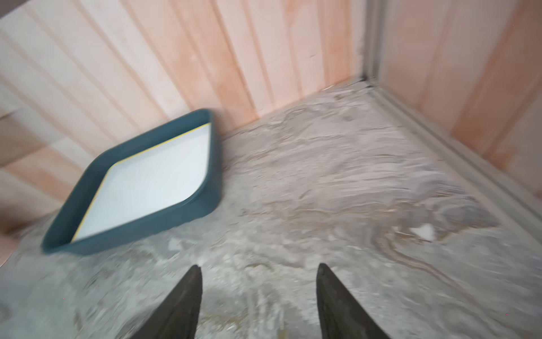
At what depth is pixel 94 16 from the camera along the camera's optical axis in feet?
1.07

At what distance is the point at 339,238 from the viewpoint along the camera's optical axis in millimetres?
252

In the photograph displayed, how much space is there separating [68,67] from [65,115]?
0.11m

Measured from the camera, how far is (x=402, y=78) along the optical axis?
1.236 ft

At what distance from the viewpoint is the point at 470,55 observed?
262 mm

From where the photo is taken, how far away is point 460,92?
0.29 m

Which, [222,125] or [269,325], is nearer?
[269,325]

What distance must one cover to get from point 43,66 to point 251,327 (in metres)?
0.55

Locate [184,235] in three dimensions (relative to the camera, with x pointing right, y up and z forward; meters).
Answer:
(-0.137, -0.115, 0.342)

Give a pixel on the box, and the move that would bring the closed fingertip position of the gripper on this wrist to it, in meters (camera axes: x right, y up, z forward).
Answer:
(137, 226), offset (-0.202, -0.040, 0.217)

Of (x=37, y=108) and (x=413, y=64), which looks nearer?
(x=413, y=64)

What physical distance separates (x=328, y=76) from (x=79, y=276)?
660 millimetres

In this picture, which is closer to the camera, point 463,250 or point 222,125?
point 463,250

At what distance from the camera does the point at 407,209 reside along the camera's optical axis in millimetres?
244

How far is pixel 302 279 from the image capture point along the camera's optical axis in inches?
9.41

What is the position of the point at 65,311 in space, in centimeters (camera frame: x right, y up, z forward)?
(-34.3, -23.7, 33.3)

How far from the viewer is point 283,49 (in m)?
0.40
